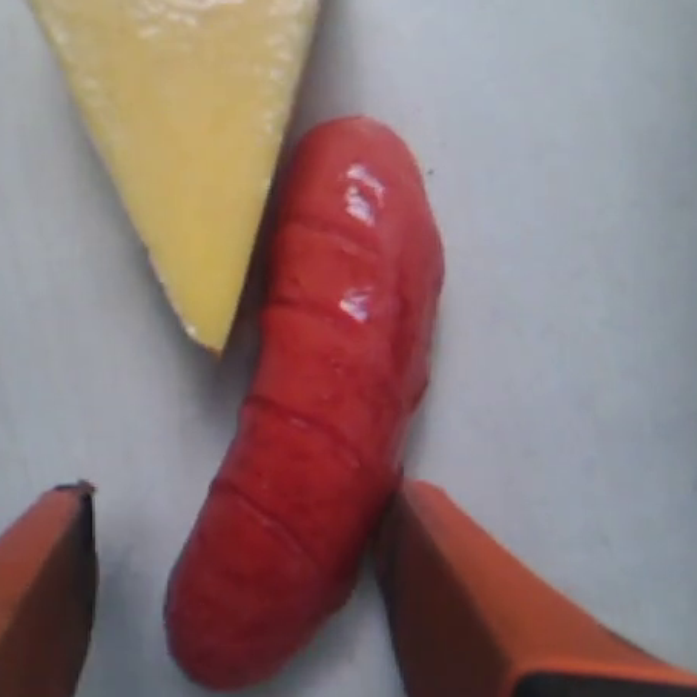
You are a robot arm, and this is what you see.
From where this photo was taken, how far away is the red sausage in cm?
10.9

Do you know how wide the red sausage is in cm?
2.5

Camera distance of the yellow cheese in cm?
10.1

